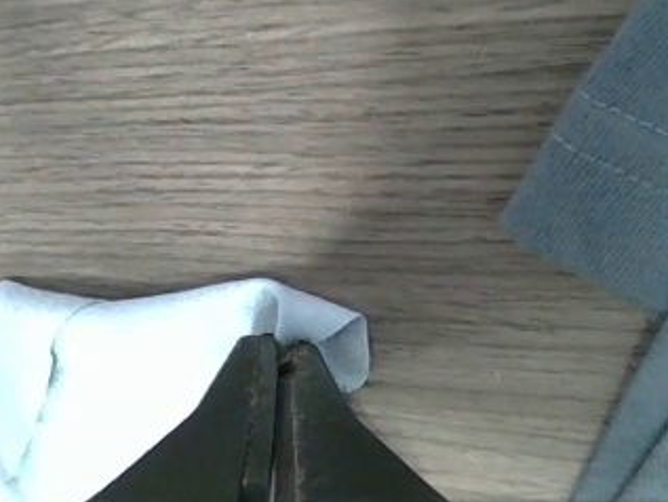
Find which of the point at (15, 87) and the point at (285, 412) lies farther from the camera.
the point at (15, 87)
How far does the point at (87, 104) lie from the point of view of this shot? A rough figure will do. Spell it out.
fourteen centimetres
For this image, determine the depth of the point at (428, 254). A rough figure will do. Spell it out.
thirteen centimetres
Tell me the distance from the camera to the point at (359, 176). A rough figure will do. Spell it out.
thirteen centimetres
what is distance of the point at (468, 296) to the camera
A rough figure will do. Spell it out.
thirteen centimetres
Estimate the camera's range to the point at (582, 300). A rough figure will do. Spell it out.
thirteen centimetres
